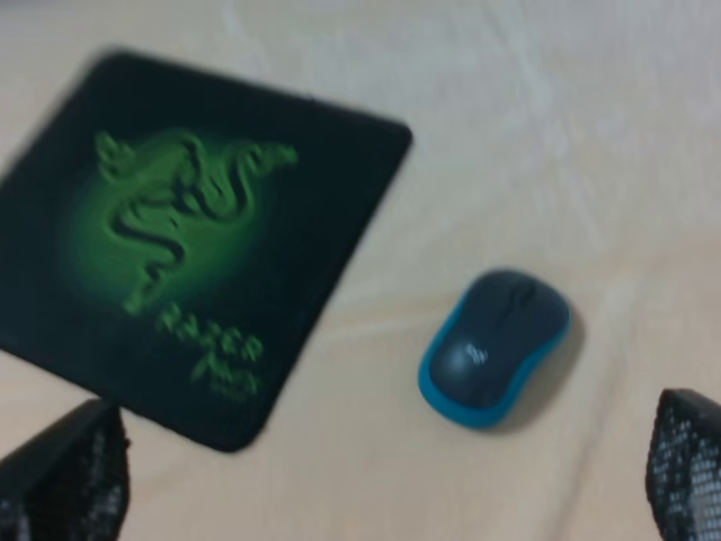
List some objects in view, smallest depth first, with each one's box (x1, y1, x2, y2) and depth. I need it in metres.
- blue computer mouse: [419, 270, 571, 428]; 0.349 m
- black green mouse pad: [0, 53, 411, 451]; 0.461 m

